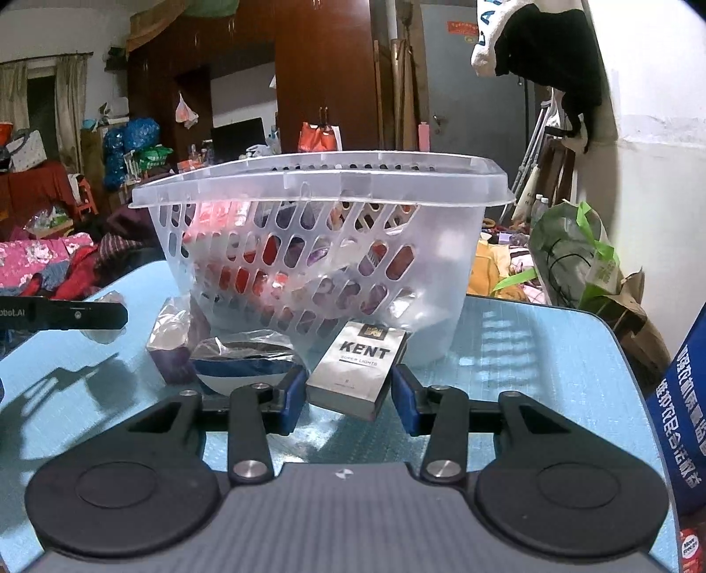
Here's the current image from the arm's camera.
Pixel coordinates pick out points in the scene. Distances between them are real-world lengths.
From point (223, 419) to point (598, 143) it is 131.8 cm.
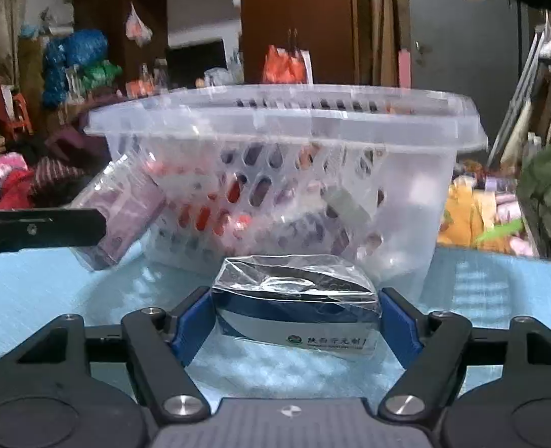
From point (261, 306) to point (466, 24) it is 263.7 cm.
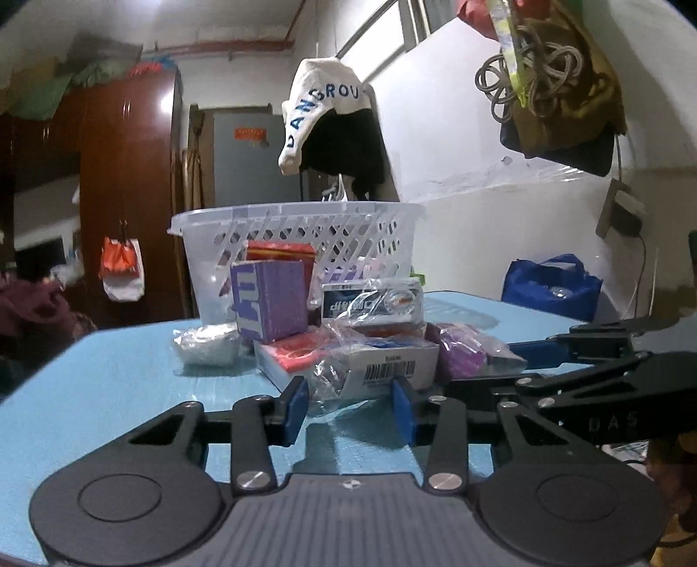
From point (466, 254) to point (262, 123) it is 233.4 cm.
